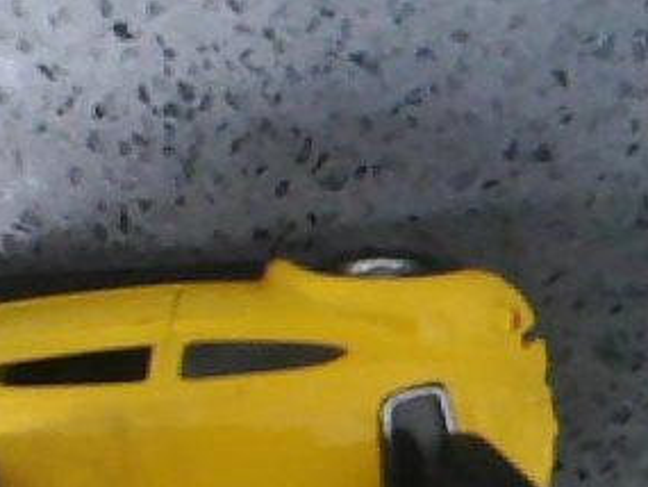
Check the photo: how much farther is pixel (x=153, y=212) than pixel (x=167, y=374)? -> 35 mm
Out of pixel (x=376, y=94) and pixel (x=528, y=444), which is closer in? -> pixel (x=528, y=444)
Next, the distance between pixel (x=376, y=94) and pixel (x=180, y=292). -> 41 mm
Which is at less depth: pixel (x=514, y=139) or pixel (x=180, y=292)? -> pixel (x=180, y=292)
What's the distance to pixel (x=208, y=44) from the camera position? -> 147 mm
